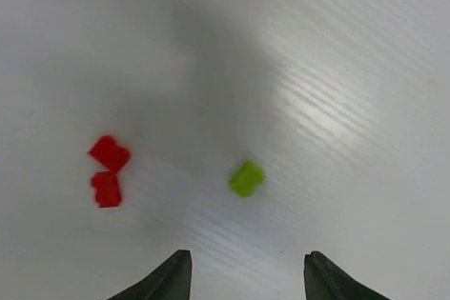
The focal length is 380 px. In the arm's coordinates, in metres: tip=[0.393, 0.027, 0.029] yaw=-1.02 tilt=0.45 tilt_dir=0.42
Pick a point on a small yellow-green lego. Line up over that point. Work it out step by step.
Small yellow-green lego: pixel (247, 178)
Where the gripper would land: (242, 208)
Gap right in the picture ~ 0.002 m
Gap up in the picture ~ 0.017 m
Picture right, in the arm's axes = (cos(yaw), sin(yaw)) = (cos(-1.02), sin(-1.02)) = (0.523, -0.852)
Picture up, in the arm's axes = (-sin(yaw), cos(yaw)) = (0.852, 0.523)
Move = gap right * picture right + gap up * picture up = 0.002 * (0.523, -0.852) + 0.017 * (0.852, 0.523) = (0.016, 0.007) m
Goal = tip + move = (0.393, 0.027) + (0.016, 0.007) = (0.409, 0.034) m
Length of the move = sqrt(0.016**2 + 0.007**2) = 0.017 m
Lined up to begin with (within 0.02 m)? 0.017 < 0.02, so yes
